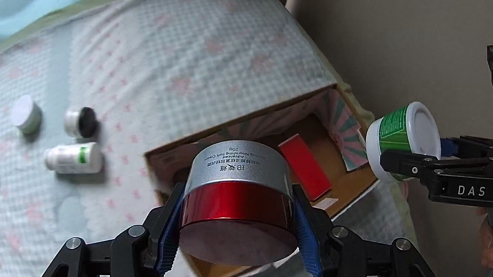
Say someone nudges the black lid straight away from the middle of the picture. Would it slide left or right?
left
Which would survive longer if the image were gradually cropped from the right: the black lid or the red rectangular pack?
the black lid
Treating the image as a 2D array with row 0 at the bottom, is the black lid in a lower-numbered row than the red rectangular pack?
no
If the image is revealed gradually from the bottom up, which of the red rectangular pack or the black lid appears last?
the black lid
